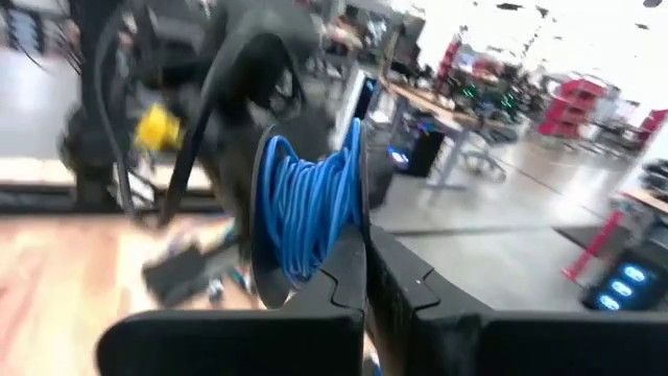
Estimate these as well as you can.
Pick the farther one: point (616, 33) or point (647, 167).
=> point (616, 33)
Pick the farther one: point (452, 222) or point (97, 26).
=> point (452, 222)
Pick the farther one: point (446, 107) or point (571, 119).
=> point (571, 119)
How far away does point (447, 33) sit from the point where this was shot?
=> 4.13m
